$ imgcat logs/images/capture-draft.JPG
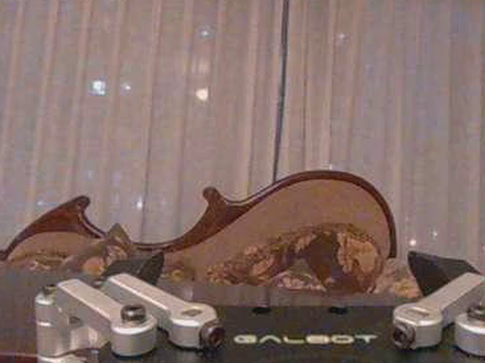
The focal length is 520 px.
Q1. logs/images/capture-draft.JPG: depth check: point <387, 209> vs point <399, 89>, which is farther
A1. point <399, 89>

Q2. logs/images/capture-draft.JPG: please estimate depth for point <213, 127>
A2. roughly 10ft

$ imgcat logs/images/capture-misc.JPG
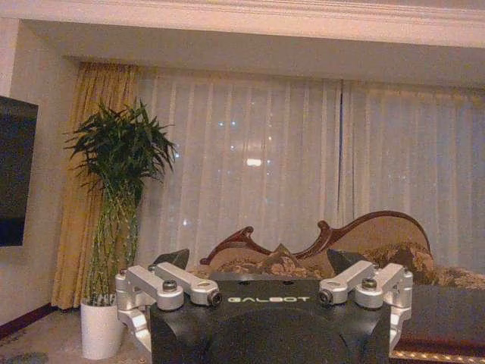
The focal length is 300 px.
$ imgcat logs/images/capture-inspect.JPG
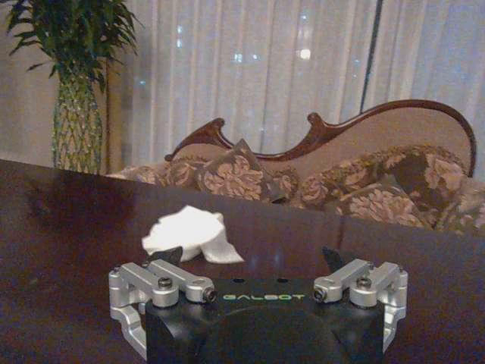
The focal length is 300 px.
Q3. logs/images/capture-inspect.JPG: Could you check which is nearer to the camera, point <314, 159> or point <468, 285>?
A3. point <468, 285>

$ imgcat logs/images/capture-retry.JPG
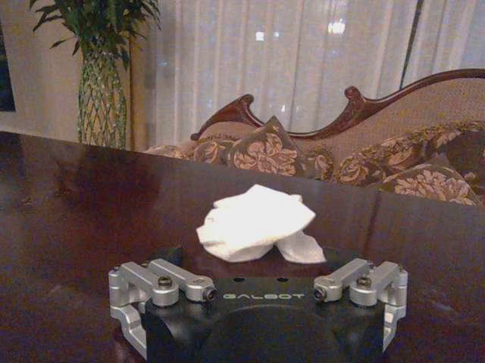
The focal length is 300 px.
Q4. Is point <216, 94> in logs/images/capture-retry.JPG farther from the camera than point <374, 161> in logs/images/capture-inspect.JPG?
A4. yes

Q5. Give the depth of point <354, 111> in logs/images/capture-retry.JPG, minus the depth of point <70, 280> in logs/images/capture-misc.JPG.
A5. -4ft

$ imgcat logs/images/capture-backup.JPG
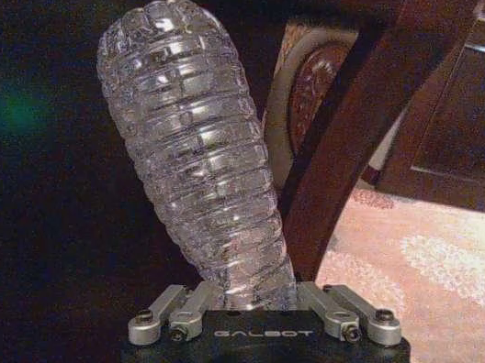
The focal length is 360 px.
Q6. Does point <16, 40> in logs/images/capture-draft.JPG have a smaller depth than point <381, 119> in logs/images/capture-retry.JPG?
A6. no

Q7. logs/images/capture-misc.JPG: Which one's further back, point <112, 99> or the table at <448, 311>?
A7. point <112, 99>

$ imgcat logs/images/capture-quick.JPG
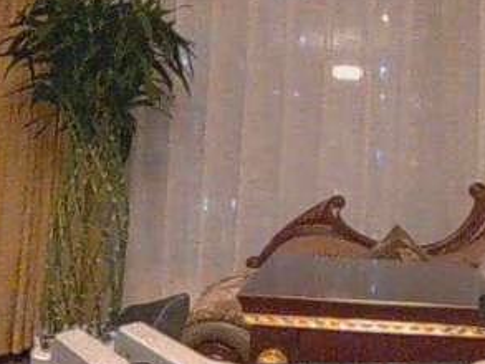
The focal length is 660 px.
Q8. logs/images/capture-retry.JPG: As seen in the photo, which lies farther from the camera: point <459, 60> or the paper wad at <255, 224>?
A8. point <459, 60>

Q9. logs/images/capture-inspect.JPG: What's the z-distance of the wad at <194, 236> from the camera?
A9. roughly 1ft

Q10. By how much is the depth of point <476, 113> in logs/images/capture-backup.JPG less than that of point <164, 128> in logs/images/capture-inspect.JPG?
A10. 2ft

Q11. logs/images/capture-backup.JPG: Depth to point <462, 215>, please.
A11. roughly 6ft

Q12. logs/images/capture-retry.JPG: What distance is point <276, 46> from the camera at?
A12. roughly 7ft

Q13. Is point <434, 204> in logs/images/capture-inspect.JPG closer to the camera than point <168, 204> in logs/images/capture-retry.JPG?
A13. no

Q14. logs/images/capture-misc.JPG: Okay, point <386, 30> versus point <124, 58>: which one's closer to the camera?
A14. point <386, 30>

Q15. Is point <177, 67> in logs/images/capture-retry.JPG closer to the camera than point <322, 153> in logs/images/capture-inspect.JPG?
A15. no

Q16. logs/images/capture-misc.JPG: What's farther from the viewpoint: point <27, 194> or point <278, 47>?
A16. point <278, 47>

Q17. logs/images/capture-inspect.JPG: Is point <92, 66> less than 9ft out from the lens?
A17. yes

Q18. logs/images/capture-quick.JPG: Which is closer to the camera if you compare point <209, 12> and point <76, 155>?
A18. point <76, 155>

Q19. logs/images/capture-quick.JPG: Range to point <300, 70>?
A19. roughly 11ft

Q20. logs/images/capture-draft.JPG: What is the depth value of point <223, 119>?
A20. roughly 10ft

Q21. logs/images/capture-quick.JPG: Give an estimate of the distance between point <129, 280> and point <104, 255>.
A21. roughly 2ft

